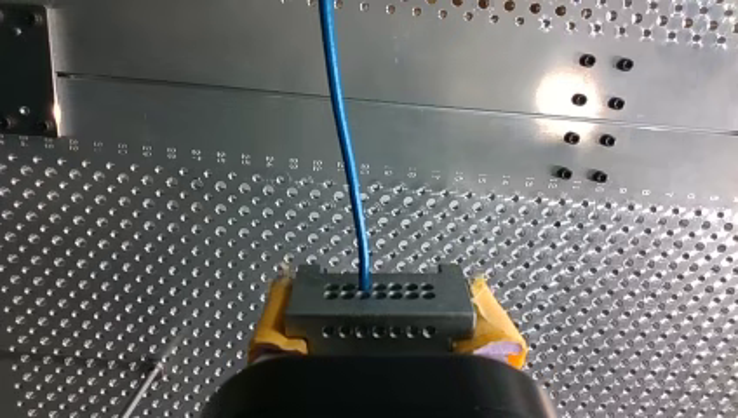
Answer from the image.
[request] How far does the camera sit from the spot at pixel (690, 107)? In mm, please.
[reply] Somewhere near 426 millimetres.
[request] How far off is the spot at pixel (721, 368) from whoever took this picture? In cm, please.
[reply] The camera is 50.3 centimetres from the spot at pixel (721, 368).
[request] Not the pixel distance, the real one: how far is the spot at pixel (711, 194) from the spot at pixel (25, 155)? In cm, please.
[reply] Best guess: 57.6 centimetres.
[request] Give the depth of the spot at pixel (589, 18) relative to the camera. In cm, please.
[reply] Close to 40.5 centimetres.
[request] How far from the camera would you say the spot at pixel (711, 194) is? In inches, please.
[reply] That's 17.7 inches.
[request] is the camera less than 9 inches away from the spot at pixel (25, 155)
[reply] no
